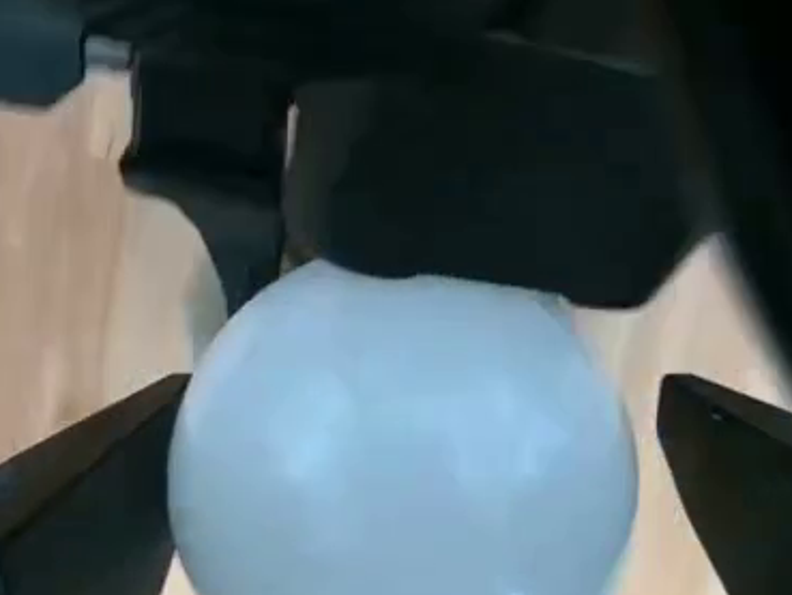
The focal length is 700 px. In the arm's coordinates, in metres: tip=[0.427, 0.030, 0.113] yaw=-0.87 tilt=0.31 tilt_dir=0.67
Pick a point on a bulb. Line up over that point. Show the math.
Bulb: at (404, 458)
Going straight down, the gripper lands at: (439, 398)
Gap right in the image ~ -0.008 m
Gap up in the image ~ 0.000 m
Image right, in the arm's axes = (cos(yaw), sin(yaw)) = (cos(-0.87), sin(-0.87)) = (0.645, -0.764)
Image up, in the arm's axes = (-sin(yaw), cos(yaw)) = (0.764, 0.645)
Move = gap right * image right + gap up * image up = -0.008 * (0.645, -0.764) + 0.000 * (0.764, 0.645) = (-0.005, 0.006) m
New position = tip + move = (0.427, 0.030) + (-0.005, 0.006) = (0.422, 0.036) m
Length of the move = sqrt((-0.005)**2 + 0.006**2) = 0.008 m
Lined up already (within 0.02 m)? 0.008 < 0.02, so yes
